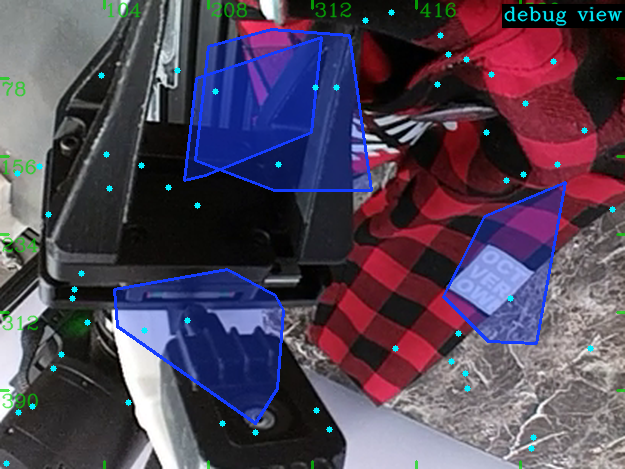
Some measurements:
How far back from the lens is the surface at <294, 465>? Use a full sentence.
From the look of it, the surface at <294, 465> is 107 mm from the camera.
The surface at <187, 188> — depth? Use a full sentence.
The camera's distance to the surface at <187, 188> comes out to 177 mm.
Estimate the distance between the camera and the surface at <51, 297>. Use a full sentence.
The surface at <51, 297> appears at a camera distance of 152 mm.
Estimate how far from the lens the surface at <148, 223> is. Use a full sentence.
From the look of it, the surface at <148, 223> is 159 mm from the camera.
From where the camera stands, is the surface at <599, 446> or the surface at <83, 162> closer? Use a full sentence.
Looking at the surface at <599, 446> and the surface at <83, 162>, what sits nearer the lens is the surface at <83, 162>.
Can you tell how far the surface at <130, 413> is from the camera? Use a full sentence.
The z-distance from the camera to the surface at <130, 413> is 200 mm.
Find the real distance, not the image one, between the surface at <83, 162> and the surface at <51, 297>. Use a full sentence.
The real-world distance between the surface at <83, 162> and the surface at <51, 297> is approximately 52 mm.
